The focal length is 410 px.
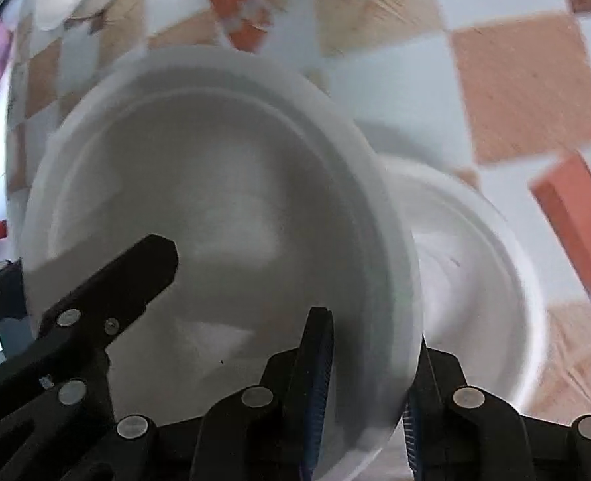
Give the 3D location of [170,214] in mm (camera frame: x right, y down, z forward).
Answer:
(-49, -9, 156)

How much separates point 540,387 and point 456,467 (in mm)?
161

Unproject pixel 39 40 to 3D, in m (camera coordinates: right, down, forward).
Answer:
(-0.321, -0.229, 0.390)

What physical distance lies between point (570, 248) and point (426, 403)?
5.70 inches

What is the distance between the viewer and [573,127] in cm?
16.5

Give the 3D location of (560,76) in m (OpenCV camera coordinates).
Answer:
(0.130, -0.082, 0.165)

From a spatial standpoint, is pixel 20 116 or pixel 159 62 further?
pixel 20 116

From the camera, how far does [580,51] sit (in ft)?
0.516

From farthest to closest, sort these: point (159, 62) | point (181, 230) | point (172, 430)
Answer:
point (181, 230) → point (159, 62) → point (172, 430)

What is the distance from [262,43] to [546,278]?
21.7cm

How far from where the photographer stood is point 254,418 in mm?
76

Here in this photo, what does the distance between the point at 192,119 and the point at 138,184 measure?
0.037m

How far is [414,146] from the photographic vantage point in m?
0.205

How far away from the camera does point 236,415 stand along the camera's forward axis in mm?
77

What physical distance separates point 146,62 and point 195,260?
7.6 cm

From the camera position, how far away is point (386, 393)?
0.095m

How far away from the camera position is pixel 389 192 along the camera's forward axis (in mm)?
98

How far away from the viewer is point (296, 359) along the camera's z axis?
0.320 ft

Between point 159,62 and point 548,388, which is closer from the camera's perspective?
point 159,62

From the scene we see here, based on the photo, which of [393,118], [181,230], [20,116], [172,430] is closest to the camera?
[172,430]

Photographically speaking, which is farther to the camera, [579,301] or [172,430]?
[579,301]

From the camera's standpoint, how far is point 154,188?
15.3cm

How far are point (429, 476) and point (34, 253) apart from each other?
0.548ft
